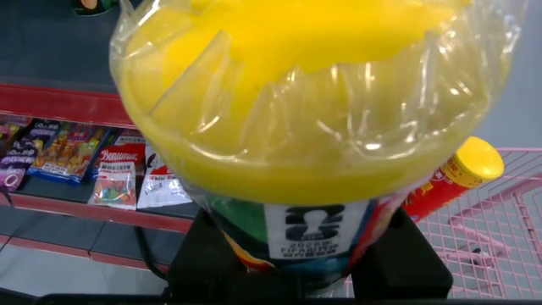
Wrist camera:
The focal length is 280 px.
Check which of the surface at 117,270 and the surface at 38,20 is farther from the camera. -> The surface at 117,270
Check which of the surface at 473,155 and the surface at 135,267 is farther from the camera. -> The surface at 135,267
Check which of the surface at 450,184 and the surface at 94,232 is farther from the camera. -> The surface at 94,232
